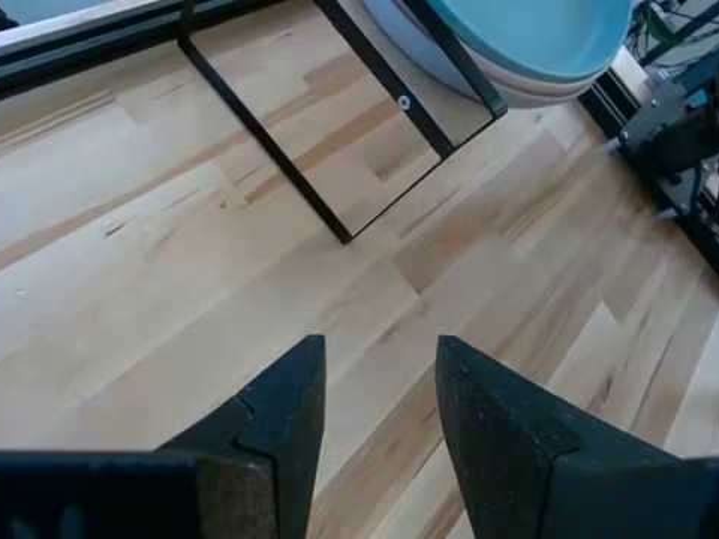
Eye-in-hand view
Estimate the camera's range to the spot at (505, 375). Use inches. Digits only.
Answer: 3.3
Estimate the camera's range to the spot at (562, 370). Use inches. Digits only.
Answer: 17.3
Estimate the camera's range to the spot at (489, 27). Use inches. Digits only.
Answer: 9.3
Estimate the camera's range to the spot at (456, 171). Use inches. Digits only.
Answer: 18.2
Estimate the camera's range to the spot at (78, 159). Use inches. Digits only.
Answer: 12.1
